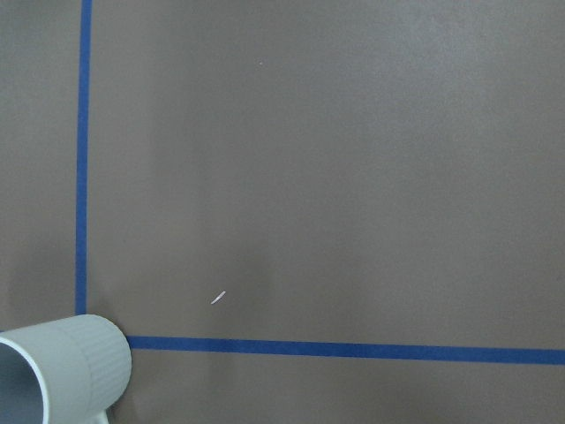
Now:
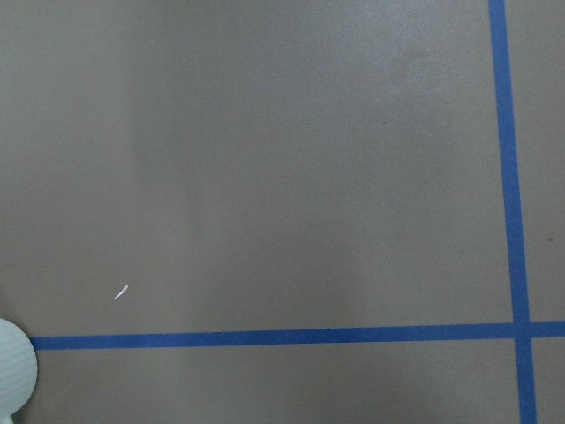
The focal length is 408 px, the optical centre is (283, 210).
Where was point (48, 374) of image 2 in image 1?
[142, 373]
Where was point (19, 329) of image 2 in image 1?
[117, 327]
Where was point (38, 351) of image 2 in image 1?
[133, 349]
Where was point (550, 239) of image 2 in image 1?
out of view
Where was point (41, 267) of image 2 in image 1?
[141, 269]
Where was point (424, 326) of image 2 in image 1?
[519, 348]
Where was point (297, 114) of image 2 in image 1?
[398, 136]
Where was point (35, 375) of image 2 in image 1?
[129, 373]
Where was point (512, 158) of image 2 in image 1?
out of view
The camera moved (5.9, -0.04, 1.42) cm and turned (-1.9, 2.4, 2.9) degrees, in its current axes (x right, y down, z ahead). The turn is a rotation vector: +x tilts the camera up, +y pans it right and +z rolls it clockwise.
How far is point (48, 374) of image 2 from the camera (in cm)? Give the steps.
Same point in image 1: (142, 373)
Lens distortion: small
Corrected for the turn = (142, 373) rotated by (1.9, -2.4, -2.9) degrees = (133, 367)
Disparity in x = 133 - 48 = 85 px
Pixels from centre = 133 - 283 = -150 px
Depth = (focal length · move right - pixels from centre · move ahead) / disparity = (408 · 5.9 - (-150) · 1.42) / 85 = (2407.2 - (-213)) / 85 = 2620.2 / 85 = 30.8 cm
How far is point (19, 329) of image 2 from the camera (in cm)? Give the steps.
Same point in image 1: (117, 327)
Lens distortion: small
Corrected for the turn = (117, 327) rotated by (1.9, -2.4, -2.9) degrees = (104, 323)
Disparity in x = 104 - 19 = 85 px
Pixels from centre = 104 - 283 = -179 px
Depth = (focal length · move right - pixels from centre · move ahead) / disparity = (408 · 5.9 - (-179) · 1.42) / 85 = (2407.2 - (-254.18)) / 85 = 2661.38 / 85 = 31.3 cm
